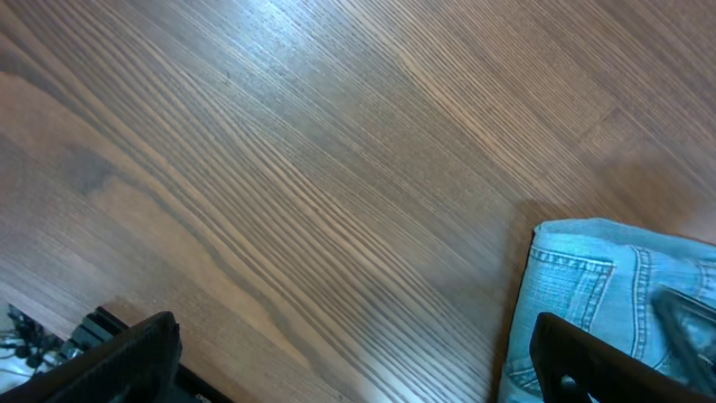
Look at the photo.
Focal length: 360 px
| the denim at x=602, y=262 left-right relation to gripper | Right |
| the pocket at x=565, y=279 ahead of fingertips along the tool axis | 0.17 m |
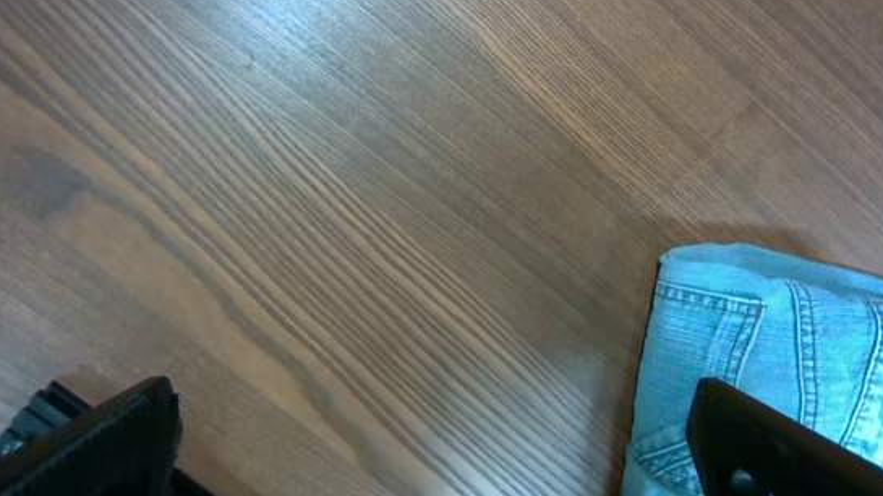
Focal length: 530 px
| the denim at x=823, y=337 left-right relation to gripper | Right |
| the pocket at x=702, y=328 ahead of fingertips along the tool axis | 0.19 m |
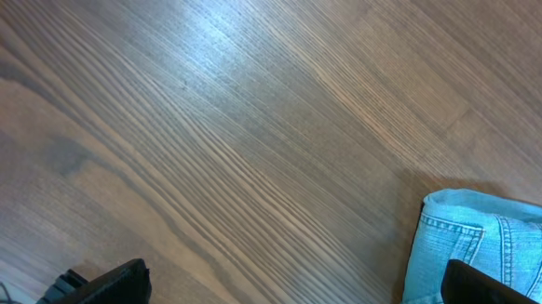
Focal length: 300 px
| the denim at x=514, y=238 left-right relation to gripper | Right |
| the pocket at x=448, y=240 ahead of fingertips along the tool axis | 0.19 m |
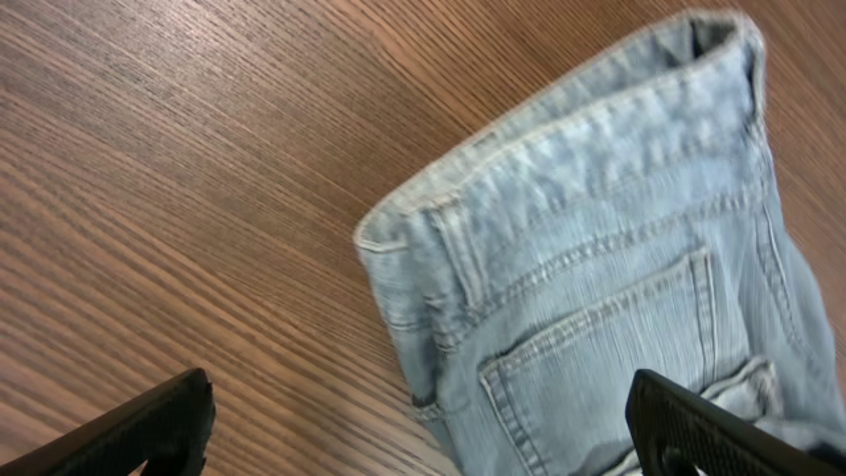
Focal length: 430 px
| the denim at x=579, y=255 left-right relation to gripper | Right |
| the pocket at x=557, y=384 ahead of fingertips along the tool axis | 0.10 m |
